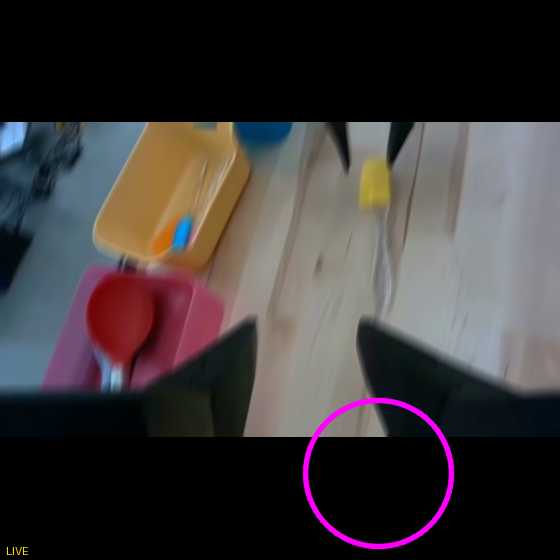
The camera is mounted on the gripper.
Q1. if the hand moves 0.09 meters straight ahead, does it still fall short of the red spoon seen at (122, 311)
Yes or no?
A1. Yes

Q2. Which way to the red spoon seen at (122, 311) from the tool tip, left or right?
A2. Left

